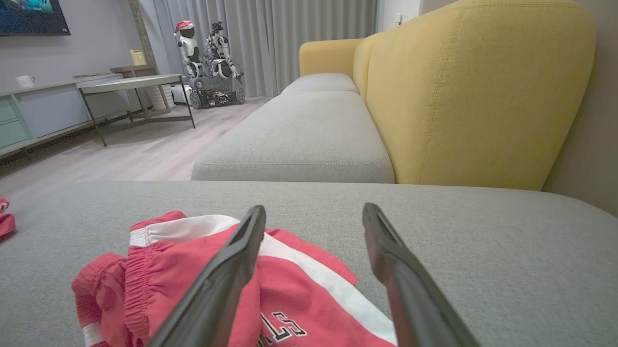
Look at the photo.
The surface at (433,200) vs the surface at (56,282), which is nearer the lens?
the surface at (56,282)
Tell me how far into the scene the surface at (449,86) sits, measured from the camera.
0.464 m
Let me know whether the surface at (45,82) is farther from the camera than 4 m.
no
Please report the distance between the lens and the surface at (158,20).
3.436 m
Report the depth difference of the surface at (55,162) with respect to the surface at (145,316).
1.559 m
What is the true 3D distance from the surface at (433,200) to the surface at (56,282)?
0.492 m
